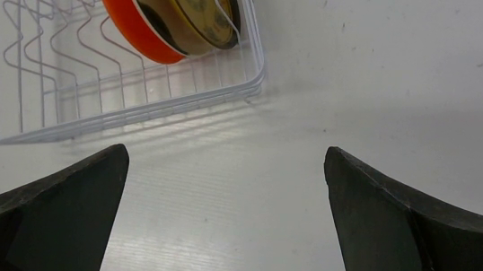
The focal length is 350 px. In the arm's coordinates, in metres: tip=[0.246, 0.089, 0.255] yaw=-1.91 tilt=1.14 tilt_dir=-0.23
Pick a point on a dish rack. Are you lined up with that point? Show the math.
Dish rack: at (53, 73)
Spot straight below the gripper: (285, 184)
Offset right in the image ≈ -0.300 m
Offset up in the image ≈ 0.145 m
Image right, in the arm's axes = (cos(yaw), sin(yaw)) = (cos(-1.91), sin(-1.91)) = (-0.333, -0.943)
Image up, in the arm's axes = (-sin(yaw), cos(yaw)) = (0.943, -0.333)
Move = offset right · image right + offset up · image up = -0.300 · (-0.333, -0.943) + 0.145 · (0.943, -0.333) = (0.237, 0.235) m
Target = tip + move = (0.246, 0.089) + (0.237, 0.235) = (0.483, 0.324) m
Length of the move = √(0.237² + 0.235²) = 0.334 m
Lined up (within 0.02 m)? 0.334 ≥ 0.02, so no
